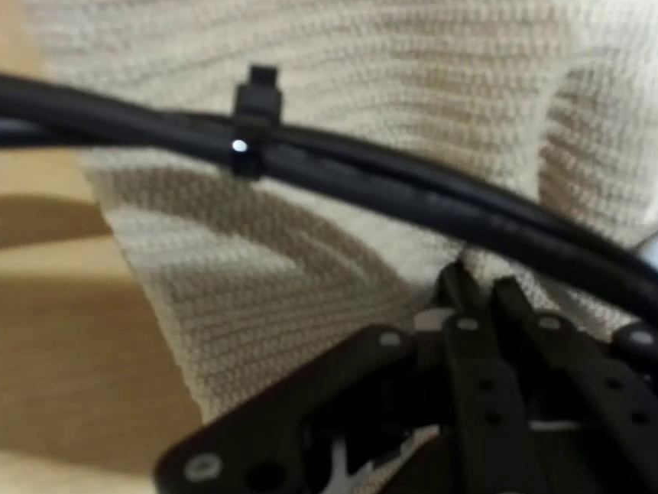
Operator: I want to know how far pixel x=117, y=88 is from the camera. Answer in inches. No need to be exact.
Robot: roughly 5 inches
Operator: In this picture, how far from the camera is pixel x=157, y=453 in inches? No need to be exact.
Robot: roughly 7 inches
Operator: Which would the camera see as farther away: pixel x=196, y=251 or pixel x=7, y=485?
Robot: pixel x=7, y=485
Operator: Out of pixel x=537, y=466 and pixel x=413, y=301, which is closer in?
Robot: pixel x=537, y=466
